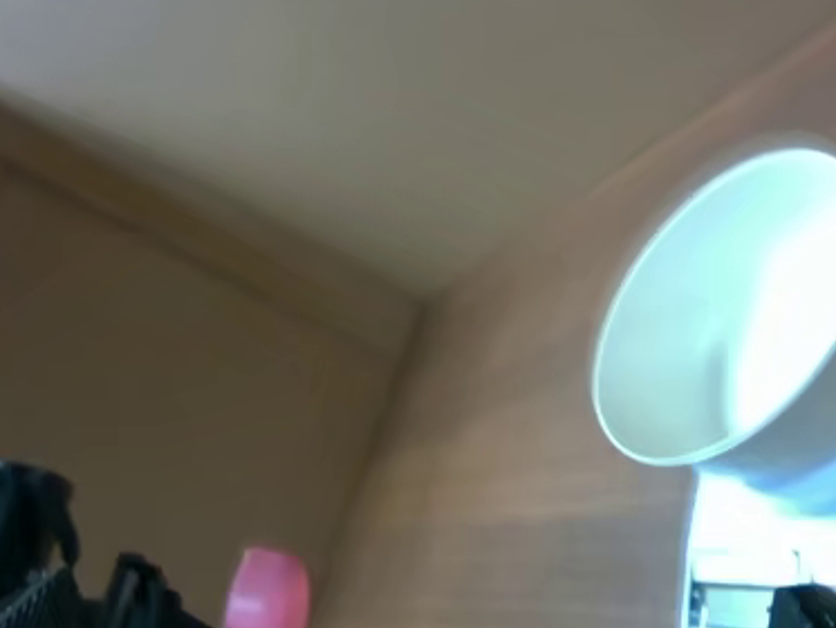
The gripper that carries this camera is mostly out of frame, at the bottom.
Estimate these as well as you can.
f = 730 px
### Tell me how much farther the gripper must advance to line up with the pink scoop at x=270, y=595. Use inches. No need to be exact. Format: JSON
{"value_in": 9}

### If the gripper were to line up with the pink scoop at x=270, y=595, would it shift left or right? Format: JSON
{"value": "left"}

